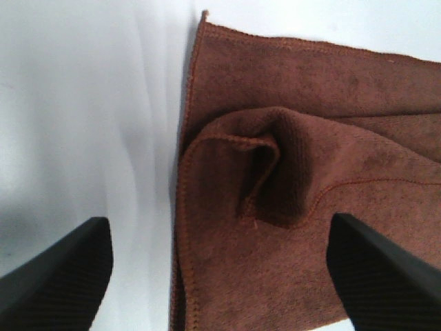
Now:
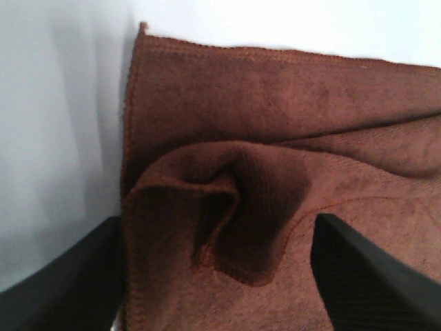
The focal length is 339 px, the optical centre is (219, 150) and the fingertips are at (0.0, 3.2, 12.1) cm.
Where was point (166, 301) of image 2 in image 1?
[212, 237]
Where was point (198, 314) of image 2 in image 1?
[240, 257]
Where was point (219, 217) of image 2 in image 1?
[261, 173]
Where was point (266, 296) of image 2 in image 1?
[300, 255]
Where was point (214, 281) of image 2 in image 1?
[255, 231]
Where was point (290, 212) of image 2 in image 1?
[322, 169]
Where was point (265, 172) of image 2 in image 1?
[301, 131]
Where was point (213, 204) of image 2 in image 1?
[255, 162]
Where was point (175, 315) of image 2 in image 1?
[220, 252]
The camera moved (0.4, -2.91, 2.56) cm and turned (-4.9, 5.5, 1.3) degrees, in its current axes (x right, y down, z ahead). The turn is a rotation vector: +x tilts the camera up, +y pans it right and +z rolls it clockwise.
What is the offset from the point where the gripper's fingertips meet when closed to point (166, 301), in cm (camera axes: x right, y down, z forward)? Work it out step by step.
In image 1: (212, 237)
Lens distortion: small
Without the rotation = (212, 237) rotated by (4.9, -5.5, -1.3) degrees = (181, 208)
Shift in y = 208 − 301 = -93 px
Pixels from centre = 208 − 150 = 58 px
Depth = (focal length × move down − pixels from centre × move ahead) / shift = (339 × (-2.91) − 58 × 2.56) / (-93) = (-986.49 − 148.48) / (-93) = -1134.97 / (-93) = 12.2 cm
Right of the camera = (x − centre x) × depth / focal length = (166 − 219) × 12.2 / 339 = -1.9 cm
Down from the camera = (y − centre y) × depth / focal length = (301 − 150) × 12.2 / 339 = 5.4 cm
Offset = (right, down, depth) − fingertips = (-1.9, 5.4, 12.2) − (0.0, 3.2, 12.1) = (-1.9, 2.2, 0.1) cm
If I closed now, would that point be between the fingertips? no
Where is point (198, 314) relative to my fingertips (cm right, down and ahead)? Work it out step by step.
In image 1: (240, 257)
Lens distortion: small
Without the rotation = (240, 257) rotated by (4.9, -5.5, -1.3) degrees = (209, 226)
Shift in y = 226 − 314 = -88 px
Pixels from centre = 226 − 150 = 76 px
Depth = (focal length × move down − pixels from centre × move ahead) / shift = (339 × (-2.91) − 76 × 2.56) / (-88) = (-986.49 − 194.56) / (-88) = -1181.05 / (-88) = 13.4 cm
Right of the camera = (x − centre x) × depth / focal length = (198 − 219) × 13.4 / 339 = -0.8 cm
Down from the camera = (y − centre y) × depth / focal length = (314 − 150) × 13.4 / 339 = 6.5 cm
Offset = (right, down, depth) − fingertips = (-0.8, 6.5, 13.4) − (0.0, 3.2, 12.1) = (-0.8, 3.3, 1.3) cm
If I closed now, would that point be between the fingertips? no
